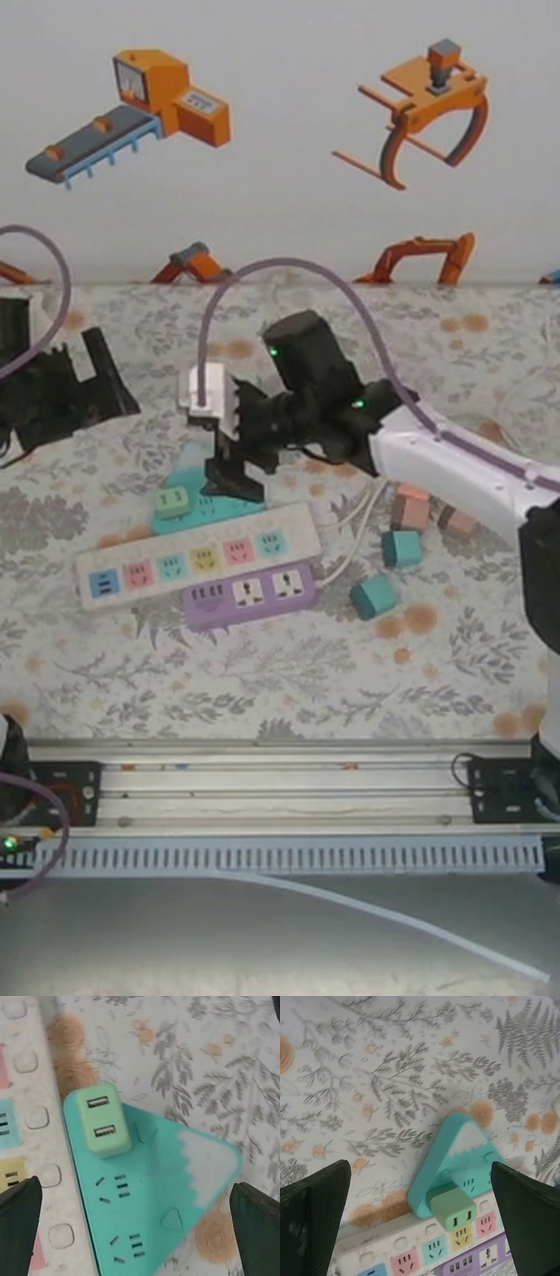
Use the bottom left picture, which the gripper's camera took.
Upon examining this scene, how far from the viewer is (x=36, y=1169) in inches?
10.17

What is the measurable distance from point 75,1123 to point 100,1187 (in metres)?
0.049

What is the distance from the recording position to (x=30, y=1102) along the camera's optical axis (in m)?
0.267

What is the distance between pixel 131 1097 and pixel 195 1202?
0.341 ft

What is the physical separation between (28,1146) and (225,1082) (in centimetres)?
17.8

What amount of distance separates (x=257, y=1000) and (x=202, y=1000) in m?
0.055

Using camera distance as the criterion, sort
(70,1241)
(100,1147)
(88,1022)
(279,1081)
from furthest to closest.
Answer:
(279,1081) > (88,1022) > (70,1241) > (100,1147)

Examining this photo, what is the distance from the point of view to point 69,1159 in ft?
0.868

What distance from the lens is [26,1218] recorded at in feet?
0.424

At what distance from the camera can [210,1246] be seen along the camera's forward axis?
0.304 m

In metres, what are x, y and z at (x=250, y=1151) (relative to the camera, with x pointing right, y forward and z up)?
(0.096, 0.326, -0.014)

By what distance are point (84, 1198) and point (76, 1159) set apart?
2.8 cm

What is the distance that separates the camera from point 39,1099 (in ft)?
0.880

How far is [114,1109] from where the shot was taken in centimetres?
22.5

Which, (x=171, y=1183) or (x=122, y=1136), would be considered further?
(x=171, y=1183)

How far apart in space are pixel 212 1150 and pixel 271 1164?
8.6 cm

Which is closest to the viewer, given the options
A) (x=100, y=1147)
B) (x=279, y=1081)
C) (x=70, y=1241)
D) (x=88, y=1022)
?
(x=100, y=1147)

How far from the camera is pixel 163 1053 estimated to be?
0.327 meters

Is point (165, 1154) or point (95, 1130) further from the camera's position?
point (165, 1154)

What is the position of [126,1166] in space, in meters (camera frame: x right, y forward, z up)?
(-0.010, 0.268, -0.021)

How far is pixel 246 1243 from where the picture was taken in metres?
0.125

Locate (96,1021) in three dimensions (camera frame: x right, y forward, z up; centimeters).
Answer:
(-3.7, 32.0, 9.7)

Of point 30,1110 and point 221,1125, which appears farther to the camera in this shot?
point 221,1125
